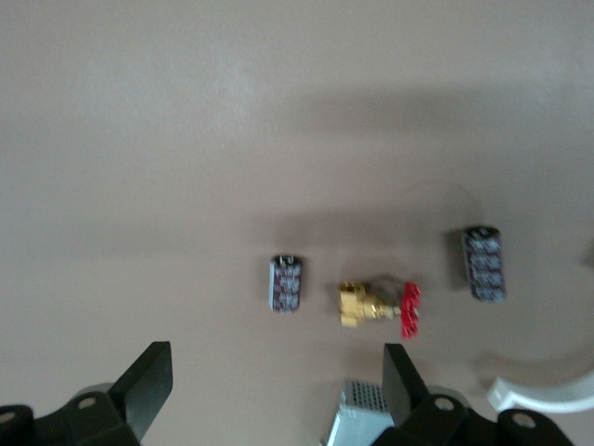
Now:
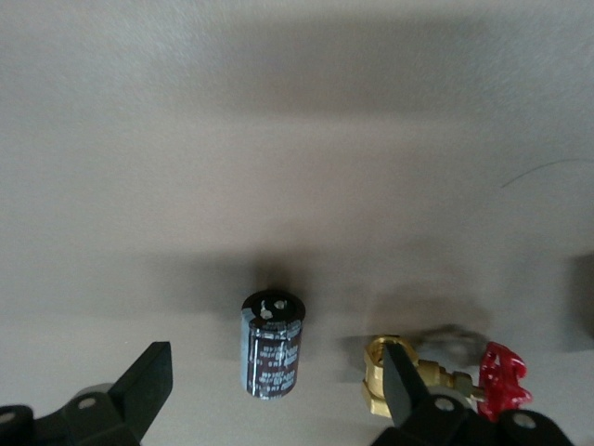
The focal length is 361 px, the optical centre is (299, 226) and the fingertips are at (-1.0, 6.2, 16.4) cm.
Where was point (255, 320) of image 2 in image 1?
[277, 265]
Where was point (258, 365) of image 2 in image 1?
[278, 291]
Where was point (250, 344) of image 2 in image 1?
[274, 278]
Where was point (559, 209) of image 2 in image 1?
[433, 206]
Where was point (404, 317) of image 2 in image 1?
[359, 269]
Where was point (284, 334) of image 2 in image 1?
[292, 273]
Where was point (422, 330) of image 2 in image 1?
[370, 277]
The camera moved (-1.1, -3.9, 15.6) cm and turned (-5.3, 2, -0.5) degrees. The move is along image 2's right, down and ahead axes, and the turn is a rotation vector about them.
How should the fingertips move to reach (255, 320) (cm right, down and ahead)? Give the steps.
In image 1: (277, 265)
Lens distortion: small
Without the rotation = (277, 265) rotated by (5.3, -2, 0.5) degrees = (264, 231)
Parallax in y = 231 - 320 = -89 px
Pixels from centre = 231 - 226 = 5 px
Depth = (focal length * move down - pixels from centre * move ahead) / parallax = (361 * (-3.9) - 5 * 15.6) / (-89) = (-1407.9 - 78) / (-89) = -1485.9 / (-89) = 16.7 cm
Right of the camera = (x - centre x) * depth / focal length = (255 - 299) * 16.7 / 361 = -2.0 cm
Down from the camera = (y - centre y) * depth / focal length = (320 - 226) * 16.7 / 361 = 4.3 cm
From the fingertips = (right, down, depth) - fingertips = (-2.0, 4.3, 16.7) - (-1.0, 6.2, 16.4) = (-1.0, -1.9, 0.3) cm
Between the fingers? no
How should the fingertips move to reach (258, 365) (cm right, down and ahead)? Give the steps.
In image 1: (278, 291)
Lens distortion: small
Without the rotation = (278, 291) rotated by (5.3, -2, 0.5) degrees = (265, 257)
Parallax in y = 257 - 365 = -108 px
Pixels from centre = 257 - 226 = 31 px
Depth = (focal length * move down - pixels from centre * move ahead) / parallax = (361 * (-3.9) - 31 * 15.6) / (-108) = (-1407.9 - 483.6) / (-108) = -1891.5 / (-108) = 17.5 cm
Right of the camera = (x - centre x) * depth / focal length = (258 - 299) * 17.5 / 361 = -2.0 cm
Down from the camera = (y - centre y) * depth / focal length = (365 - 226) * 17.5 / 361 = 6.7 cm
From the fingertips = (right, down, depth) - fingertips = (-2.0, 6.7, 17.5) - (-1.0, 6.2, 16.4) = (-1.0, 0.5, 1.1) cm
Between the fingers? maybe
